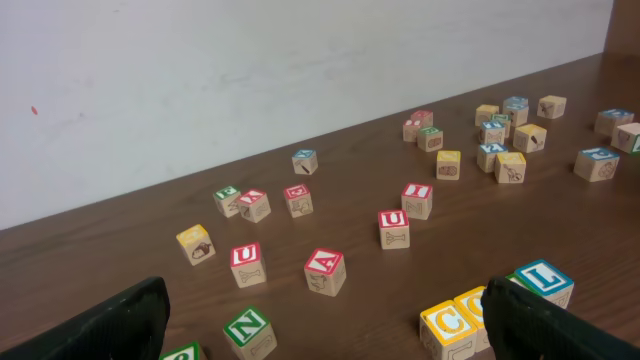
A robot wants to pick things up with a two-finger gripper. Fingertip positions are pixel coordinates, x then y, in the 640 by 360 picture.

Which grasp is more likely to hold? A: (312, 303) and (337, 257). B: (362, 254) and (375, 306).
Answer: A

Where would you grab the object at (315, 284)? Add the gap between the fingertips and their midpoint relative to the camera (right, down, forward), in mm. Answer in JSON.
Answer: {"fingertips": [[289, 298], [365, 266]], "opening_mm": 80, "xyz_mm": [6, 97, 312]}

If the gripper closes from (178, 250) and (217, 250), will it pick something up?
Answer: Yes

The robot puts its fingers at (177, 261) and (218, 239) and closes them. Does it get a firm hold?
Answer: Yes

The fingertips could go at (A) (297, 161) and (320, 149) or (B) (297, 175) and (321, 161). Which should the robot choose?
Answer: B

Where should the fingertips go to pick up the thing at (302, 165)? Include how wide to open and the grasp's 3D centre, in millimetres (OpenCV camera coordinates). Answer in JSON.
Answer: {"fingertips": [[286, 172], [325, 161]], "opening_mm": 65, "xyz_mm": [-26, -22, 523]}

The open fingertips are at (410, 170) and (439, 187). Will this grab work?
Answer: No

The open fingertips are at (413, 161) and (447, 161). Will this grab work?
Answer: No

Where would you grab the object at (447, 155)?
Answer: [[429, 169], [467, 170]]

